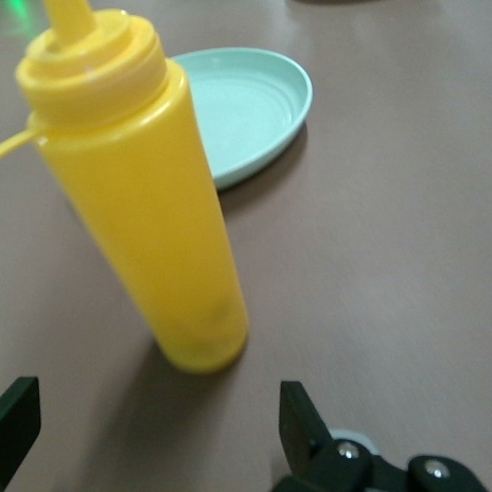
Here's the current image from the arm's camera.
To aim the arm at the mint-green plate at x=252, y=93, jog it 2.6 inches to the right and 6.3 inches up.
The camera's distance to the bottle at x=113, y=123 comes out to 4.0 inches.
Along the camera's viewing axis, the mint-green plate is 13.6 inches out.
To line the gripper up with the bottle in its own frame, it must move 3.7 inches up.
